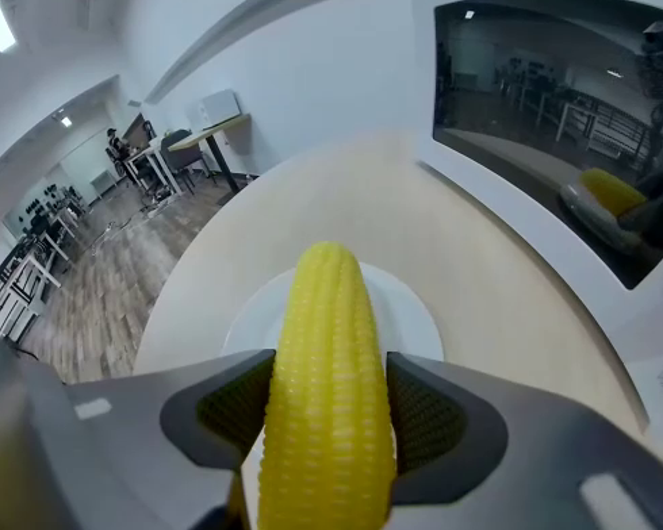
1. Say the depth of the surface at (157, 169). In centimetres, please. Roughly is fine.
Roughly 249 centimetres.
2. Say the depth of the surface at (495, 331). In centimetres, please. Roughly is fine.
Roughly 13 centimetres.
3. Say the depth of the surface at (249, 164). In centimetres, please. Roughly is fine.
Roughly 197 centimetres.
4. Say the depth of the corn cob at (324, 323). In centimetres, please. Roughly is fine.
Roughly 9 centimetres.
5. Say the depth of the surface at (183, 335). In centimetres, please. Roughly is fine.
Roughly 17 centimetres.
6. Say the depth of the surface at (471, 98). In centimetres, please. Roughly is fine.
Roughly 15 centimetres.
